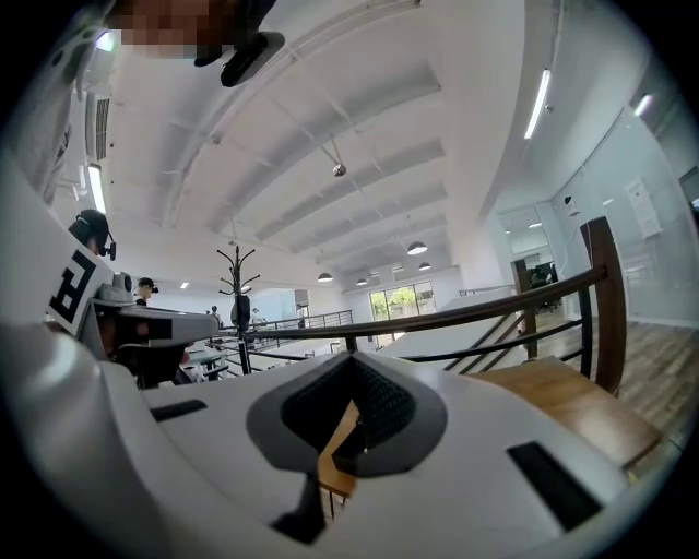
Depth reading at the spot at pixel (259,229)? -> Roughly 510cm
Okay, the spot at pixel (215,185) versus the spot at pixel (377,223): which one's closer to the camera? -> The spot at pixel (215,185)
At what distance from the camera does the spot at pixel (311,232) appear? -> Roughly 573cm
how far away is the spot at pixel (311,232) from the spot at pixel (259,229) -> Roughly 182cm
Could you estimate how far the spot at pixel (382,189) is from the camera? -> Roughly 406cm
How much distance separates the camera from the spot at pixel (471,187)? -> Roughly 225cm
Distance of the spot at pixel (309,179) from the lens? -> Roughly 348cm
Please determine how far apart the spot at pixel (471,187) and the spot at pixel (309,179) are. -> Roughly 331cm
